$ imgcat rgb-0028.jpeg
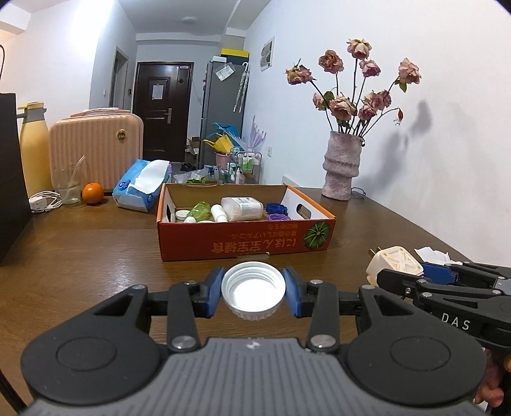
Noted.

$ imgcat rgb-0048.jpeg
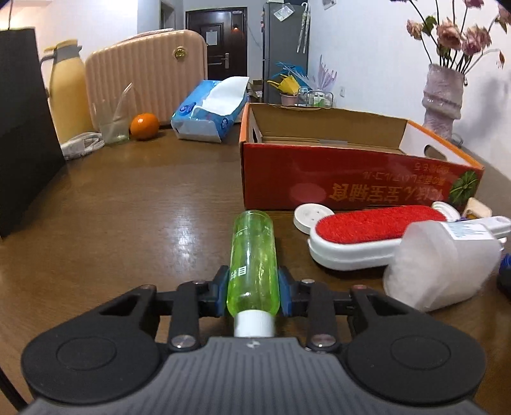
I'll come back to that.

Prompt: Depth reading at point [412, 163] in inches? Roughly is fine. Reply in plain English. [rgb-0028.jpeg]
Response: Relative to the camera, point [412, 163] sits at a depth of 28 inches.

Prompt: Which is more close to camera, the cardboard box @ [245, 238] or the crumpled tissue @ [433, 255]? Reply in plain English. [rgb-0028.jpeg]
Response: Between the cardboard box @ [245, 238] and the crumpled tissue @ [433, 255], the lens is nearest to the cardboard box.

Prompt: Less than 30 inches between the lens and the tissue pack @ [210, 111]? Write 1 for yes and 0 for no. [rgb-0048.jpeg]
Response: 1

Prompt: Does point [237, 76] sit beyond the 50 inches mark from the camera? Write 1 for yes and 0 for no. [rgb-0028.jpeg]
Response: 1

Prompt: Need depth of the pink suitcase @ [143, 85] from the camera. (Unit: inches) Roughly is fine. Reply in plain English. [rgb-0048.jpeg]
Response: The pink suitcase @ [143, 85] has a depth from the camera of 18 inches.

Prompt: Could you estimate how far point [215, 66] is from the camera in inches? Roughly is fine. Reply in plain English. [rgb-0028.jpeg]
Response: Point [215, 66] sits 108 inches from the camera.

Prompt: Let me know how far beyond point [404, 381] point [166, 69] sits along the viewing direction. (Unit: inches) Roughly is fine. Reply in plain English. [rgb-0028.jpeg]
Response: Along the depth axis, point [166, 69] lies beyond point [404, 381] by 153 inches.

